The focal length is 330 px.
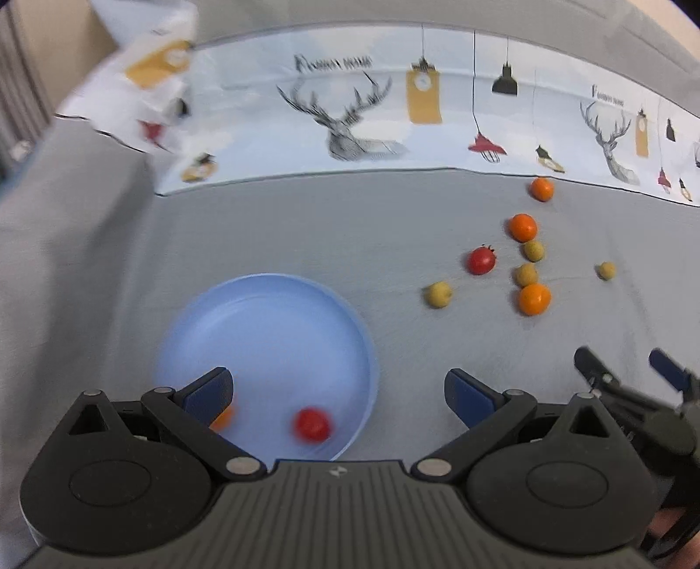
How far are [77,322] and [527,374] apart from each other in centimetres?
45.6

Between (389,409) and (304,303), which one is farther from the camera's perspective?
(304,303)

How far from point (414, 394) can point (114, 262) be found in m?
0.357

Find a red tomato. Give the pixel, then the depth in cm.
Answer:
(310, 426), 23.9 cm

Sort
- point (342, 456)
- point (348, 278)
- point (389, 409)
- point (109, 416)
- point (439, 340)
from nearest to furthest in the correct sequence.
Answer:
point (109, 416) < point (342, 456) < point (389, 409) < point (439, 340) < point (348, 278)

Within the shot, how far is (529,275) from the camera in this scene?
0.330 m

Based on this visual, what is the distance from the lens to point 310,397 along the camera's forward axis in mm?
269

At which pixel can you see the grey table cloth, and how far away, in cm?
(285, 227), 38.4 cm

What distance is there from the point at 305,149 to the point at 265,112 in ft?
0.385

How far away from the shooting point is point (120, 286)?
0.324 meters

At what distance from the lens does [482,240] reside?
0.378 meters

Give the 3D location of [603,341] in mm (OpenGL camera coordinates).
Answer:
(318, -61, -296)

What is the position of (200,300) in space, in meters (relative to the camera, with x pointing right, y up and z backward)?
(-0.140, -0.008, -0.296)

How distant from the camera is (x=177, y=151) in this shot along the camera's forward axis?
1.546 ft

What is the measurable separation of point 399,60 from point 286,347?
0.489m

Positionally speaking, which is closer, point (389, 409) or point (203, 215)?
point (389, 409)

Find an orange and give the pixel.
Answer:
[225,417]

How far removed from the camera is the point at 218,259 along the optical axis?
1.170 feet

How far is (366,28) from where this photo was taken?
1.308ft

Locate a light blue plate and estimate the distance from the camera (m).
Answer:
(262, 306), 0.313 m

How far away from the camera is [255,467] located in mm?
59
